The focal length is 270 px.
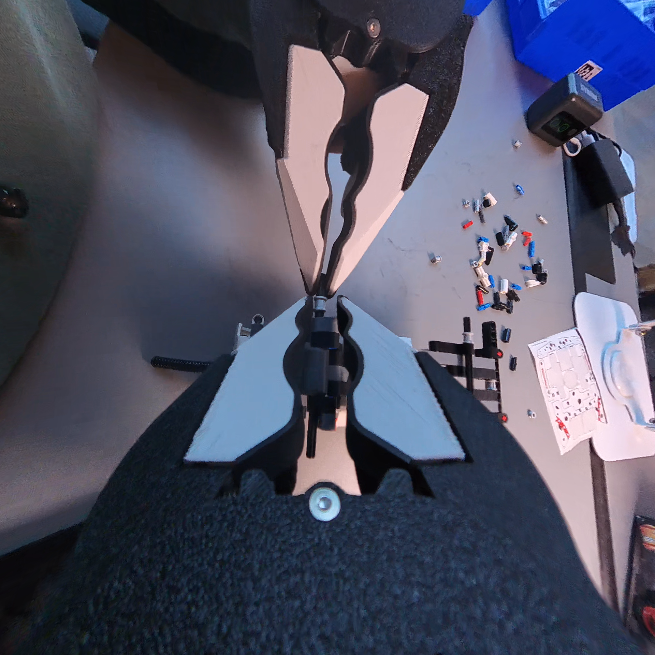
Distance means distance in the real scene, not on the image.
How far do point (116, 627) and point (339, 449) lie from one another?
200 millimetres

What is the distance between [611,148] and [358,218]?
23.88 inches

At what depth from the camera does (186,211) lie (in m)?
0.21

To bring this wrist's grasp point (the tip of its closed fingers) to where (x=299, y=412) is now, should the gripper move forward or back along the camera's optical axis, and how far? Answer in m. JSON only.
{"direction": "back", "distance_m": 0.078}

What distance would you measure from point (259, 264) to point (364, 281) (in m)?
0.10

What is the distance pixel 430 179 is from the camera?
0.32m

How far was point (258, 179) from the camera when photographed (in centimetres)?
23.7

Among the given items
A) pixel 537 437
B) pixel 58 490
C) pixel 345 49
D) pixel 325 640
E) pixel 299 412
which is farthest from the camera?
pixel 537 437

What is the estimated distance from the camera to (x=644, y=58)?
0.43 m

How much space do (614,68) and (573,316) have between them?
1.408 feet

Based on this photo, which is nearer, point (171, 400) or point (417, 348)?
point (171, 400)

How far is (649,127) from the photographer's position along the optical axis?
2.56 m

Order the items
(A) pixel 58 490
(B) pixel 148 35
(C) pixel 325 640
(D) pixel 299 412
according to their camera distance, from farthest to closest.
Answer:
(B) pixel 148 35 → (A) pixel 58 490 → (D) pixel 299 412 → (C) pixel 325 640

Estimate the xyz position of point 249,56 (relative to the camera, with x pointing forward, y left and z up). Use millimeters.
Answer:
(229, 65, 226)

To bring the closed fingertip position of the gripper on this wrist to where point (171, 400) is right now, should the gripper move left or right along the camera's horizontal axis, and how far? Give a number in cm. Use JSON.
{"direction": "left", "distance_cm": 10.6}

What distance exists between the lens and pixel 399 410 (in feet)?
0.25

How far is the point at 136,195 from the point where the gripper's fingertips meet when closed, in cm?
16.6

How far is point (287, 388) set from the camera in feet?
0.27

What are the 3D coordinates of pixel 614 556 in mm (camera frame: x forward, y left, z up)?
(333, -348, -277)

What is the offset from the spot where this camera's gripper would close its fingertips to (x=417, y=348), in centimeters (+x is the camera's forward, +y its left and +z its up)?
(11.9, -8.9, -3.6)

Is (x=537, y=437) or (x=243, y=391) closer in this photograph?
(x=243, y=391)

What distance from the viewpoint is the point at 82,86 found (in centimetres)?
17.5

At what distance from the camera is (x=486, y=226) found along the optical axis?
34.3cm

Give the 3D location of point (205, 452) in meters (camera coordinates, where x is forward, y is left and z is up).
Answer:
(0.065, 0.029, -0.029)

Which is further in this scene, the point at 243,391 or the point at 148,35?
the point at 148,35

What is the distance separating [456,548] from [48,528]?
22.0cm

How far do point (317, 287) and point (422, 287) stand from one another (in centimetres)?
17.3
